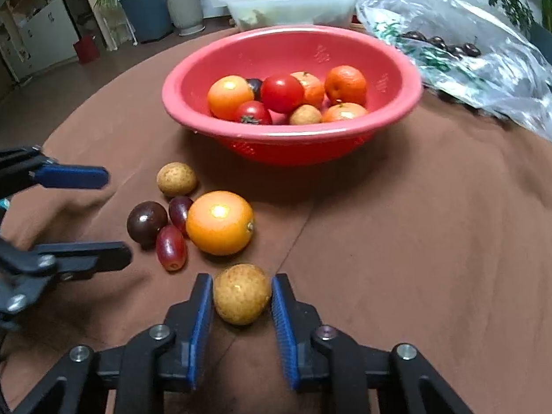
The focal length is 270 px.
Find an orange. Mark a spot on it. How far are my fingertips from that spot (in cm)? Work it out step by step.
Where the fingertips would meet: at (242, 288), depth ≈ 12.9 cm
Orange: at (221, 218), depth ≈ 13.4 cm
Forward = object depth - fingertip depth = 13.4 - 12.9 = 0.5 cm
Right of the fingertips ≈ -1.1 cm
Down from the fingertips ≈ -3.4 cm
Distance = √(forward² + right² + down²) = √(0.5² + (-1.1)² + (-3.4)²) = 3.6 cm
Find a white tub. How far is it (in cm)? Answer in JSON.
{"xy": [314, 5], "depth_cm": 25.1}
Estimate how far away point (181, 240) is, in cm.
15.6
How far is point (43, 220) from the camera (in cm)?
20.8
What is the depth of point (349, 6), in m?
0.264
